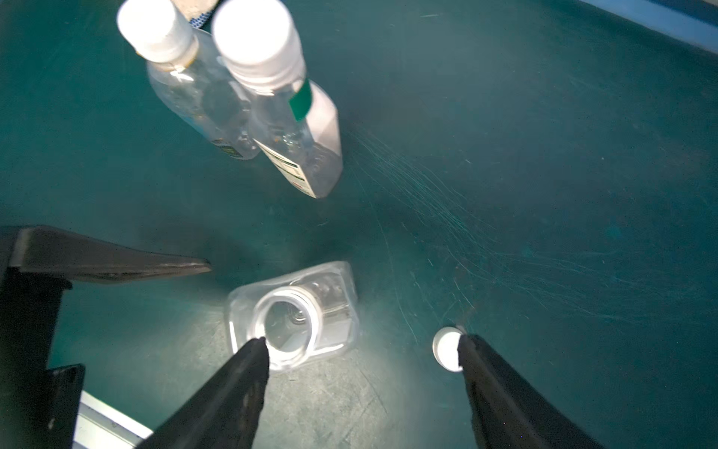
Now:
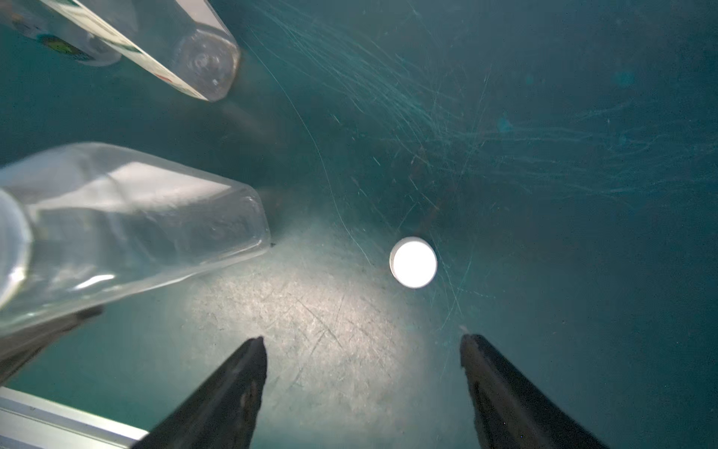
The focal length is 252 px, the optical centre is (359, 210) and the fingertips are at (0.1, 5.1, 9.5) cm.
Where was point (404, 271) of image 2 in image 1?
[444, 355]
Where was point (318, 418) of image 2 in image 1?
out of view
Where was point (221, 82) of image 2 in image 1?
[327, 186]
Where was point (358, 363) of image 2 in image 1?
[398, 431]
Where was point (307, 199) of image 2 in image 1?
[375, 283]
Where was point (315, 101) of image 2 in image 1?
[390, 210]
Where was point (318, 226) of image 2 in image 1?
[380, 306]
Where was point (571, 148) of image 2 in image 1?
[575, 278]
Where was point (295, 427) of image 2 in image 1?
out of view
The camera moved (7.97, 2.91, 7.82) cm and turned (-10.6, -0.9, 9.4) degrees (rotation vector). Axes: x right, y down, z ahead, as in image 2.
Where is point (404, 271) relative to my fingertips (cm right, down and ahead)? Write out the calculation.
In image 1: (444, 355)
Lens distortion: small
Without the rotation = (444, 355) rotated by (10.6, 0.9, -9.4) degrees = (459, 285)
Shift in x = 459 - 404 = 55 px
Pixels from centre = 459 - 359 = 100 px
Depth = (focal length · move right - pixels from centre · move ahead) / shift = (252 · 7.97 - 100 · 7.82) / 55 = (2008.44 - 782) / 55 = 1226.44 / 55 = 22.3 cm
Right of the camera ≈ 4.0 cm
Down from the camera ≈ 5.0 cm
Offset = (right, down, depth) - fingertips = (4.0, 5.0, 22.3) - (0.1, 5.1, 9.5) = (3.9, -0.1, 12.8) cm
Between the fingers? no
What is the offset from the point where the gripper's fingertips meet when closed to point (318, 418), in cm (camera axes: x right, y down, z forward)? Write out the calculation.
In image 1: out of view, so can't triangulate
Depth ≈ 22.5 cm
Right of the camera ≈ -3.7 cm
Down from the camera ≈ 17.4 cm
Offset = (right, down, depth) - fingertips = (-3.7, 17.4, 22.5) - (0.1, 5.1, 9.5) = (-3.8, 12.3, 13.0) cm
Between the fingers? no
